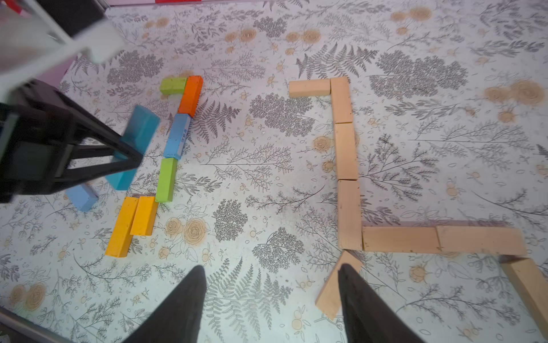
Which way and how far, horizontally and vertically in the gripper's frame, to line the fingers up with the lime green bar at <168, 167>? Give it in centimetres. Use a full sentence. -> To line the gripper up with the lime green bar at <168, 167> in its own frame, it should move 19 cm left and 7 cm down.
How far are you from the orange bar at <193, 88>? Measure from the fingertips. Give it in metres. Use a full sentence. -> Distance from the claw tips to the orange bar at <193, 88> is estimated at 0.40 m.
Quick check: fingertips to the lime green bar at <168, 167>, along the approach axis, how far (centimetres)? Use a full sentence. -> To be level with the lime green bar at <168, 167>, the gripper must still advance 25 cm.
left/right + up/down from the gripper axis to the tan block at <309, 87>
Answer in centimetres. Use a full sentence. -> In the gripper frame, pointing the fingers straight at the tan block at <309, 87> calls for a shift of 7 cm right and 5 cm up.
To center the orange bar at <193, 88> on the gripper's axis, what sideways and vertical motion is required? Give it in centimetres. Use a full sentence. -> In the gripper's frame, pointing the fingers straight at the orange bar at <193, 88> calls for a shift of 17 cm left and 5 cm up.
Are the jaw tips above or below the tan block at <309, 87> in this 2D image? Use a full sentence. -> In the 2D image, the jaw tips are below the tan block at <309, 87>.
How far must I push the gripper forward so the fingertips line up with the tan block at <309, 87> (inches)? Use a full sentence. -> In the gripper's forward direction, the gap from the tips to the tan block at <309, 87> measures 12 in.
